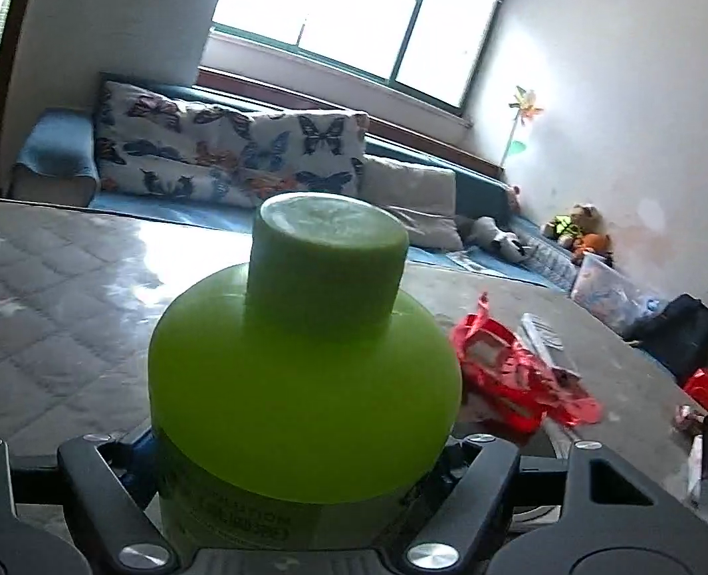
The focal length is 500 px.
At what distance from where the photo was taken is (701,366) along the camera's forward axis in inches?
74.96

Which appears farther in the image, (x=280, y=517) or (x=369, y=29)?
(x=369, y=29)

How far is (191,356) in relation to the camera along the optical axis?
0.089 m

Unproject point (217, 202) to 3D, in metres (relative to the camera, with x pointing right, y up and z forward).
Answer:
(-0.489, 0.309, 1.727)

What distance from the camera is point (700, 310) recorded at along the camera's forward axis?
197.7 cm

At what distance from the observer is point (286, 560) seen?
0.059m

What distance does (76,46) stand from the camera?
1.567 meters

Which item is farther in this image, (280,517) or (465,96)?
(465,96)

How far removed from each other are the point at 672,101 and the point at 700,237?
0.748m

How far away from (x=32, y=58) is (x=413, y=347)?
2086 millimetres

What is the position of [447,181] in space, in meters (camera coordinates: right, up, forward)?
(0.482, 0.536, 2.476)

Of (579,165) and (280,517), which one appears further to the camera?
(579,165)

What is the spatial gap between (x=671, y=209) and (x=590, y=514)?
272.8 cm

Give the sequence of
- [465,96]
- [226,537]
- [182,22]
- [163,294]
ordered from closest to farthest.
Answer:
[226,537] → [163,294] → [182,22] → [465,96]

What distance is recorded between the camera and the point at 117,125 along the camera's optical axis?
1557mm

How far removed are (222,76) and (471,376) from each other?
2.044 metres

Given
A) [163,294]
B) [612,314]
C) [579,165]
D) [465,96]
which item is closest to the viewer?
[163,294]

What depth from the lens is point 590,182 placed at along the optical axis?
103.42 inches

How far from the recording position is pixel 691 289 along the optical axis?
2.097 m

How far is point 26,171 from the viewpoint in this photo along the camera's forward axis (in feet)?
3.252

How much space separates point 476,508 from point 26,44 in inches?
83.74

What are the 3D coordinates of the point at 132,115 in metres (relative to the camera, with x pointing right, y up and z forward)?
(-0.779, 0.627, 1.585)

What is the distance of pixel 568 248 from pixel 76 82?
2.580 m
